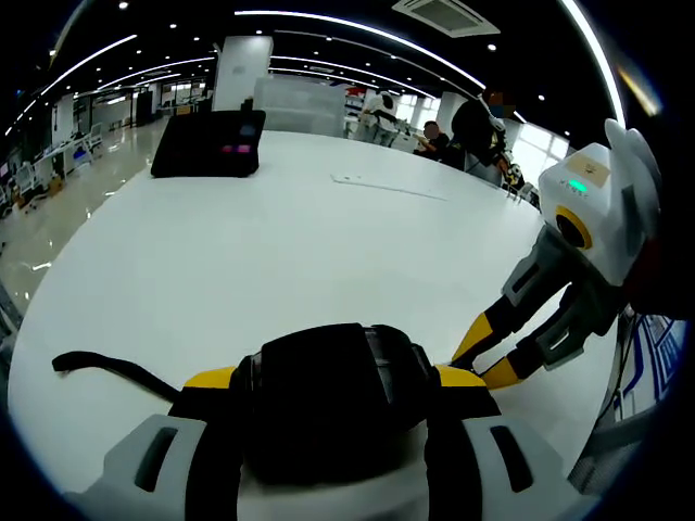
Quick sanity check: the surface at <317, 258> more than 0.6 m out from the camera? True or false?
False.
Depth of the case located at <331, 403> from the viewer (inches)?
2.5 in.
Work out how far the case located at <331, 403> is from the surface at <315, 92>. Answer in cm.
123.6 cm.
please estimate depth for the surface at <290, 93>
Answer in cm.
87.2 cm.
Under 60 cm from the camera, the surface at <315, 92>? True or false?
False.
